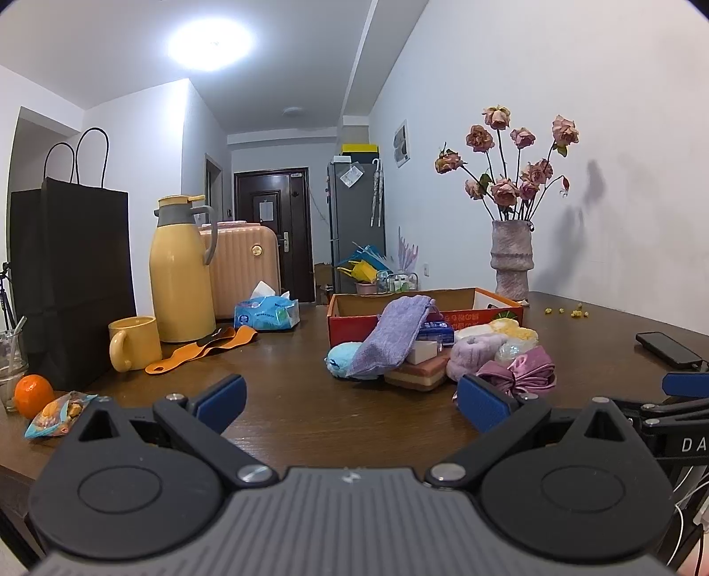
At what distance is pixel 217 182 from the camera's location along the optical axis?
13.035 ft

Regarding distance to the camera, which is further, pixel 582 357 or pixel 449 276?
pixel 449 276

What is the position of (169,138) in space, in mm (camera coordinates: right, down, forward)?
(-1717, -1473, 2487)

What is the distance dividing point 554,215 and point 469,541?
1140 mm

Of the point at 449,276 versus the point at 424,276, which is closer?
the point at 449,276

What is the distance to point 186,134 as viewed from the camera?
8.605 ft

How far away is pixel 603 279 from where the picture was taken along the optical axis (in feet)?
2.428

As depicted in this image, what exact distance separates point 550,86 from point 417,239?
5.399 ft

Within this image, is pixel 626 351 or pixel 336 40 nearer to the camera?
pixel 626 351

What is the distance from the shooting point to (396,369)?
39.8 cm

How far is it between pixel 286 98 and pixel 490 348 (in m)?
3.907

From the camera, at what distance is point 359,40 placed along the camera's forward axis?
7.277ft

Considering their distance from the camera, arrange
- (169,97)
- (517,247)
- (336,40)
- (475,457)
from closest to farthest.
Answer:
(475,457)
(517,247)
(336,40)
(169,97)

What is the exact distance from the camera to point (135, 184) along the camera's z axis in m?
2.484

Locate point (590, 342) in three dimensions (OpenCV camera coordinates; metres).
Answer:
(0.428, 0.083, 0.484)

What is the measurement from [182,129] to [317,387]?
3.092 metres

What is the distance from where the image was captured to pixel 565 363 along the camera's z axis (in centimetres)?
41.6

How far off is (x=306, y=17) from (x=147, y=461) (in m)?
2.793

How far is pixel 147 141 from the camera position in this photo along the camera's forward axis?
2447mm

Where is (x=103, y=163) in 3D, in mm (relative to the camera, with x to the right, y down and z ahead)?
(-2462, -1313, 2378)

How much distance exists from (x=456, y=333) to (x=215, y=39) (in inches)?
112.72

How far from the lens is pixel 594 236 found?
0.755m

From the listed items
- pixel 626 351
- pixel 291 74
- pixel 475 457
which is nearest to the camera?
pixel 475 457
